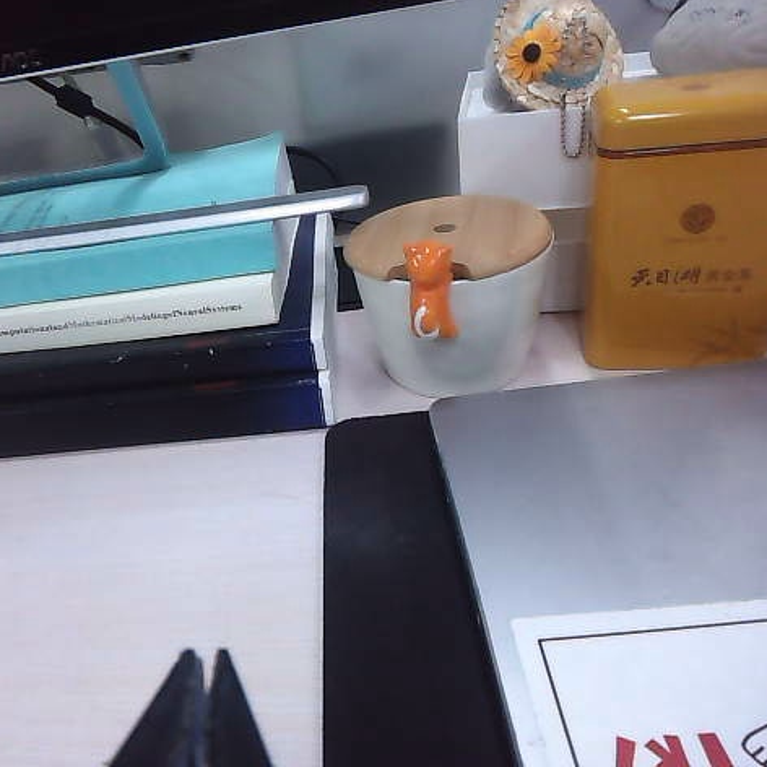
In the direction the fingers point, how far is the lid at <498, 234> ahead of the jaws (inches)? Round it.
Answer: 11
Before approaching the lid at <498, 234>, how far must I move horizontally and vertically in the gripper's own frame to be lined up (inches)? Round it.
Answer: 4 right / 2 down
